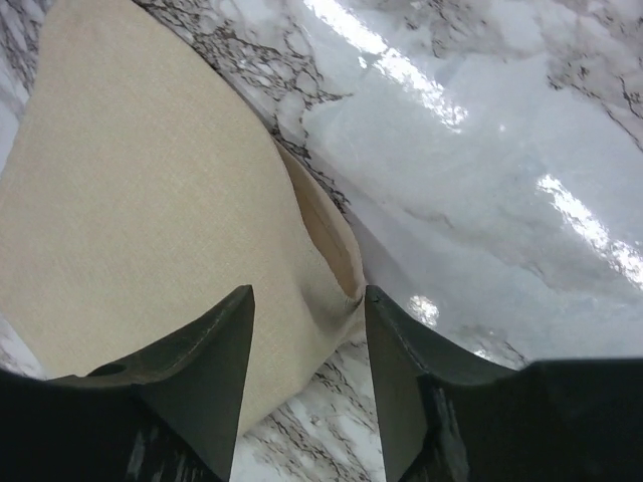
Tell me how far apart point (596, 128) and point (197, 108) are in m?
0.183

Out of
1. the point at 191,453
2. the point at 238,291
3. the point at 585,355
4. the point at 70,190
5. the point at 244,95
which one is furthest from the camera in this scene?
the point at 70,190

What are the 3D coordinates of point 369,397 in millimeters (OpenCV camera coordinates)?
(24, 81, 208)

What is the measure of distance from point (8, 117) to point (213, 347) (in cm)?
29.0

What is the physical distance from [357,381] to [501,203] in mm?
115

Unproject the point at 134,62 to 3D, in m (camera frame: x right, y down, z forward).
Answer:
(-0.107, -0.102, 0.220)

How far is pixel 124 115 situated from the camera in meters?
0.231

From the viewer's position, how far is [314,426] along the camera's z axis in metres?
0.226

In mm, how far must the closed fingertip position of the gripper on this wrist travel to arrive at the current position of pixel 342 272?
46

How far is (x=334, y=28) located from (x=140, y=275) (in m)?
0.188

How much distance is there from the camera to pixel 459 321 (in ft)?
0.591

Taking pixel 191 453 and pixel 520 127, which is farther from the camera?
pixel 520 127

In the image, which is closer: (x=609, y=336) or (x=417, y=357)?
(x=417, y=357)

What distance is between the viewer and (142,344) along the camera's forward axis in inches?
10.44

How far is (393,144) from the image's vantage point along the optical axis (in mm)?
175

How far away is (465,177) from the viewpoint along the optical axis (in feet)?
0.543

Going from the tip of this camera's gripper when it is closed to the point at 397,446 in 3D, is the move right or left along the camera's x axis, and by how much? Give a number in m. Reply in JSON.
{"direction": "right", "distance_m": 0.022}

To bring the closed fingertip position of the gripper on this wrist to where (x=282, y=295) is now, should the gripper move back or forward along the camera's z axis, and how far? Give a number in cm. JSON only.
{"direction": "forward", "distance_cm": 6.0}

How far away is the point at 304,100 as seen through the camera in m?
0.186

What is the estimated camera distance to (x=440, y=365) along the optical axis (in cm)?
7.5

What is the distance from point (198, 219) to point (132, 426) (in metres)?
0.181

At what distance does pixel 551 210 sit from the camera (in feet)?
0.511

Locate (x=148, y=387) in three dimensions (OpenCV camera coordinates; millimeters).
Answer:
(-27, 22, 60)

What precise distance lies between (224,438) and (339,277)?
0.333ft

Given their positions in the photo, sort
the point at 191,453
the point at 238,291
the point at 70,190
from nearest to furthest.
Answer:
1. the point at 191,453
2. the point at 238,291
3. the point at 70,190

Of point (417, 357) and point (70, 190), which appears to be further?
point (70, 190)

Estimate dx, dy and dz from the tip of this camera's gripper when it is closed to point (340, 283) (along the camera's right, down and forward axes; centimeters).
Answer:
(1.4, 0.0, 4.4)
